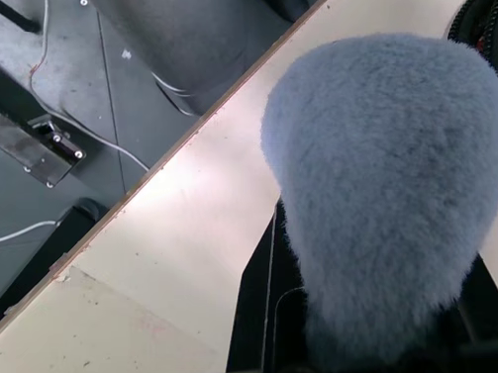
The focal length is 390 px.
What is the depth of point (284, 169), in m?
0.06
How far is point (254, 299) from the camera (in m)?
0.06
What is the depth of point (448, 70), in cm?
6.1
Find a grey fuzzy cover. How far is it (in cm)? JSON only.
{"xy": [387, 129], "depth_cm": 5.7}
